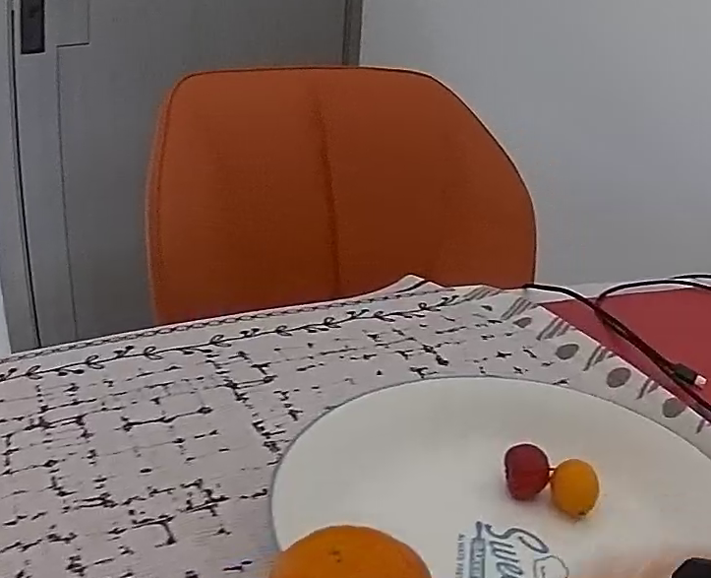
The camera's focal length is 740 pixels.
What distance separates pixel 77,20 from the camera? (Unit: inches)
I'd say 57 in.

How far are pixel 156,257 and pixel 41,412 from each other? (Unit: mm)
Best guess: 290 mm.

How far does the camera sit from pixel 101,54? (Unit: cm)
Estimated at 150 cm.

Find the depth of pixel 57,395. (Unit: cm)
41 cm.

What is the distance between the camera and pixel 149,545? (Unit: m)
It's roughly 0.29 m from the lens.

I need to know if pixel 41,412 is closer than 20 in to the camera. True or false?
true

